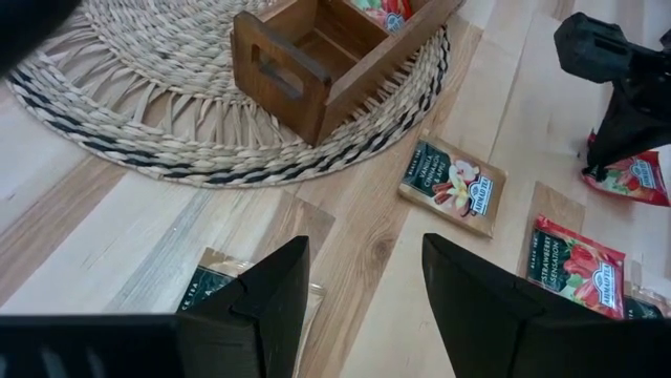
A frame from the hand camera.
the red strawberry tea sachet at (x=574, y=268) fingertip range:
22 cm
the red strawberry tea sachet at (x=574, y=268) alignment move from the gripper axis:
right 16 cm, then down 8 cm
